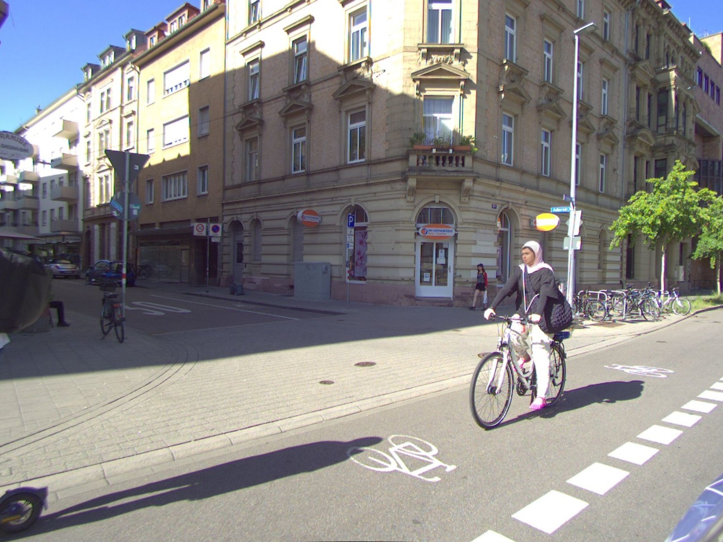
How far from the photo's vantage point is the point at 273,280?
20934 millimetres

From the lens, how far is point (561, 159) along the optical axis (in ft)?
65.1

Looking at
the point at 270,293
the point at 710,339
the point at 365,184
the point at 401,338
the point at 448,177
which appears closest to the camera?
the point at 401,338

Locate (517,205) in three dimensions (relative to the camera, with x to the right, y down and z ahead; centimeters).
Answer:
(619, -252, 1785)

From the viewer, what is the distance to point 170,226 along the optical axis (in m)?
24.6

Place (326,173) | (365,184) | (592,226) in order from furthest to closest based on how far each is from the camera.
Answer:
(592,226) → (326,173) → (365,184)

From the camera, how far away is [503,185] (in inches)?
673

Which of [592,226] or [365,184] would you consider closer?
[365,184]

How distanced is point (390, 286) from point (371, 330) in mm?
5960

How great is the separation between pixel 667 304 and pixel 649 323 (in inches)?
151

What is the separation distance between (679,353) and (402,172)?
10220 mm

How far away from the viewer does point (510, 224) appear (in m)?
18.4

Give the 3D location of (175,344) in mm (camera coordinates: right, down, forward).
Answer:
(-3584, 1359, 8622)

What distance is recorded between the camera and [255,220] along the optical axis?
73.4 feet

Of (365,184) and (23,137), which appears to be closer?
(23,137)

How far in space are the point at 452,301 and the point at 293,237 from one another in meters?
8.20

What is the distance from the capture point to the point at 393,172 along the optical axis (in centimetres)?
1644

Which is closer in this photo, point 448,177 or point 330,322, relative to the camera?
point 330,322

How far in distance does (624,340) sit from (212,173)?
21.3 m

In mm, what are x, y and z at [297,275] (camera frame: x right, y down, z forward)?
(-2705, 165, 18939)

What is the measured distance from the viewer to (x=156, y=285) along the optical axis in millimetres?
24791

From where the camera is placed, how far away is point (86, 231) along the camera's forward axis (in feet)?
124

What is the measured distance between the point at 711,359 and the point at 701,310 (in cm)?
1317
